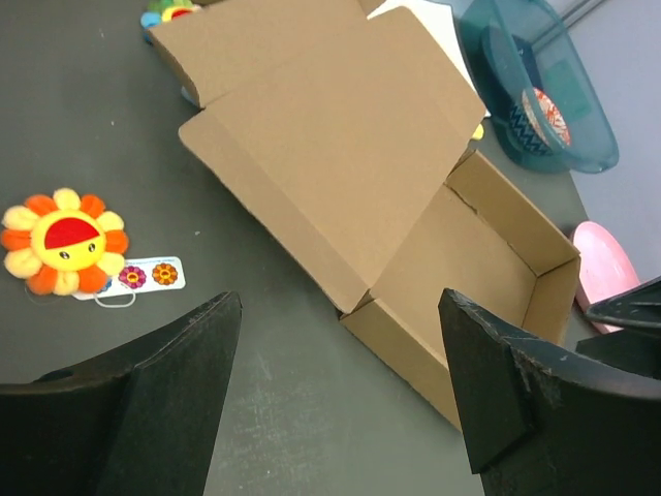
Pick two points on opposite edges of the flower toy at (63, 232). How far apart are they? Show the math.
Real size ≈ 6.7 cm
Edges: (60, 189), (68, 293)
Size in the image = √((68 − 60)² + (293 − 189)²) = 104 px
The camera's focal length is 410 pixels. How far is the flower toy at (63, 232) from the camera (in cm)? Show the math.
Distance = focal length × real size ÷ size in the image = 410 × 6.7 ÷ 104 = 26.4 cm
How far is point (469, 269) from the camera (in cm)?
48.4
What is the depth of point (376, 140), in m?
0.36
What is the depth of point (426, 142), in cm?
39.9
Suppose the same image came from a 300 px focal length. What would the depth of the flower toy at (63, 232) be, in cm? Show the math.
Distance = focal length × real size ÷ size in the image = 300 × 6.7 ÷ 104 = 19.3 cm
